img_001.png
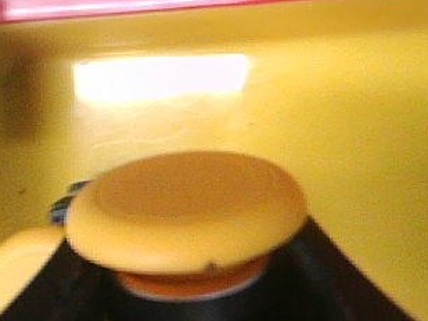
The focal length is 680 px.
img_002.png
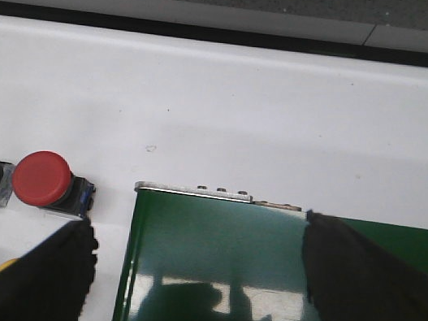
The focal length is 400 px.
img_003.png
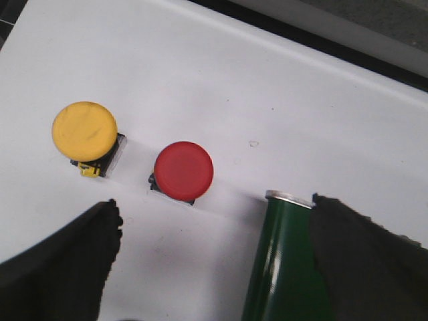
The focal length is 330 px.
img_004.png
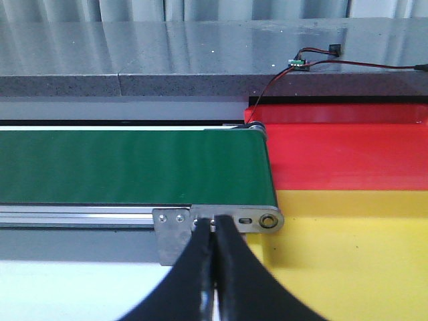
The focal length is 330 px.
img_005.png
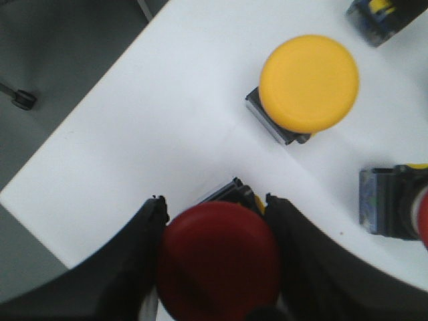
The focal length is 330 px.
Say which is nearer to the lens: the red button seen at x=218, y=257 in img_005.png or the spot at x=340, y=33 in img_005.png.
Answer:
red button seen at x=218, y=257 in img_005.png
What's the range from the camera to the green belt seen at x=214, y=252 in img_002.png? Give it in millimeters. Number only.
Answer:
259
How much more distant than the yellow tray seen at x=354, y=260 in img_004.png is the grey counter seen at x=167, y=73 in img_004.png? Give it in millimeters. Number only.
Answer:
231
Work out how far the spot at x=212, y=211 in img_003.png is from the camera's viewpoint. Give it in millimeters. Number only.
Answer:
283
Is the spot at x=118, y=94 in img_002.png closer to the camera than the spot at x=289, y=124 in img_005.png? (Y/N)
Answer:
N.
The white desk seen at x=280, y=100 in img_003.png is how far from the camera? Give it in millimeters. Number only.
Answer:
320
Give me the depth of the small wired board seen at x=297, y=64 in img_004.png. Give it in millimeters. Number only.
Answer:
523
